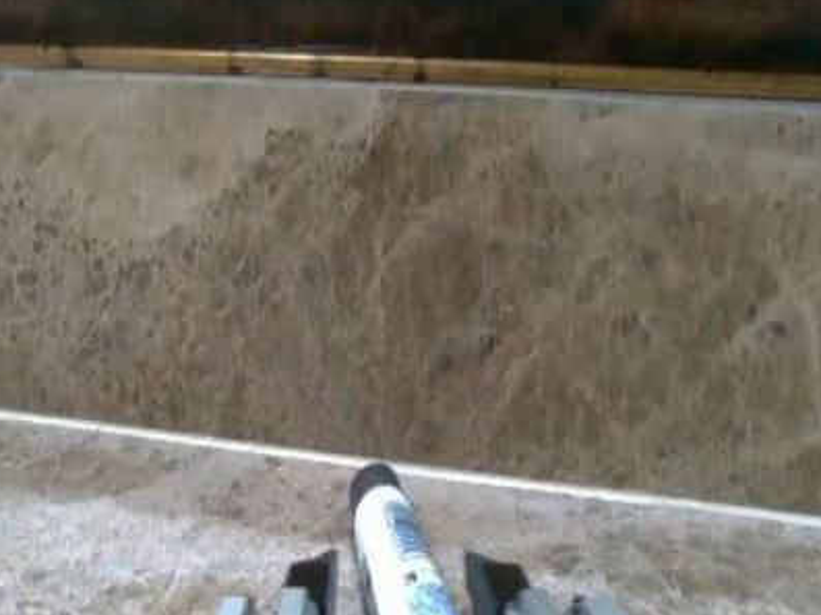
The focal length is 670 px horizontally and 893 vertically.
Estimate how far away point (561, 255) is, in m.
0.263
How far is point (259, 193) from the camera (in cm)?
27.8
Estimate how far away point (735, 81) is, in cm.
23.9
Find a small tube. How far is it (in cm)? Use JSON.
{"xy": [398, 572], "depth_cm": 20.6}
